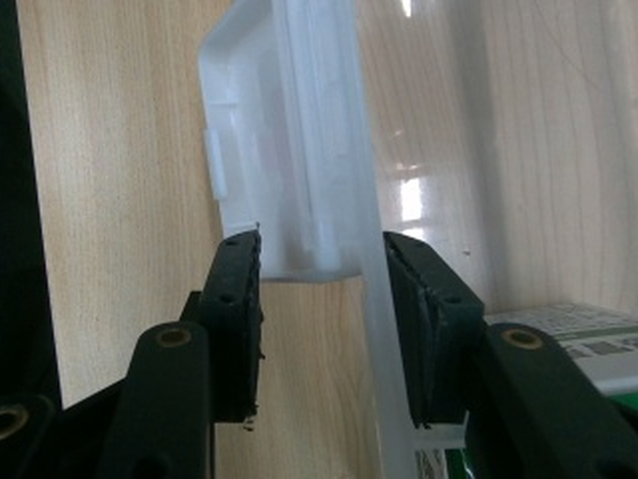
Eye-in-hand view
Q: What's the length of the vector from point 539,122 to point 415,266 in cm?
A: 12.3
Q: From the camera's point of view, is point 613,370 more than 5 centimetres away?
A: Yes
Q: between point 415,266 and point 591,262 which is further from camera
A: point 591,262
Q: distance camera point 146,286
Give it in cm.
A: 16.8
